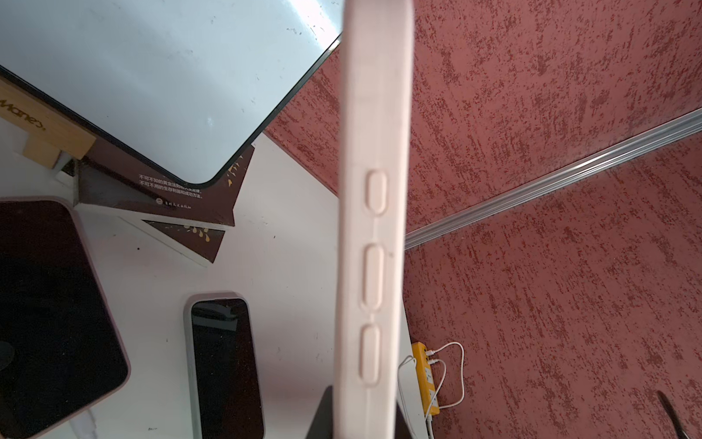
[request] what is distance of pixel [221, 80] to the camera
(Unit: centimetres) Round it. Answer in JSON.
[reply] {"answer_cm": 26}
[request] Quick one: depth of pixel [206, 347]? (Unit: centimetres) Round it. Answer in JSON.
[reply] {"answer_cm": 30}
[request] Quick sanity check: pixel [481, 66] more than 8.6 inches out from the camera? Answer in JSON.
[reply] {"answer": true}
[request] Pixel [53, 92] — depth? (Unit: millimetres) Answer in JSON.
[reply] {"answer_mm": 223}
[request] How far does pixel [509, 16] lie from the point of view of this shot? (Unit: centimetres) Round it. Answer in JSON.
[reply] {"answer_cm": 45}
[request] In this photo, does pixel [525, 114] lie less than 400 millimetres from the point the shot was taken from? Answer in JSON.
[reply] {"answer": false}
